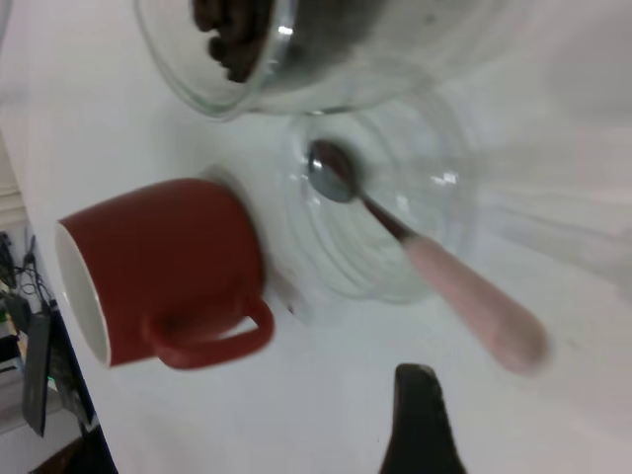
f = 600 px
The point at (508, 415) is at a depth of 21.5 centimetres.
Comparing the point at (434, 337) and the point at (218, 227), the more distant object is the point at (218, 227).
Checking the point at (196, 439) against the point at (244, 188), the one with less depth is the point at (244, 188).
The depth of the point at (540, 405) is 20.2 centimetres.
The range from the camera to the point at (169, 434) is 59.6 centimetres.
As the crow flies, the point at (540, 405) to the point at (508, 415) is 1.6 centimetres.
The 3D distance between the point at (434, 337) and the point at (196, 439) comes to 35.8 centimetres.
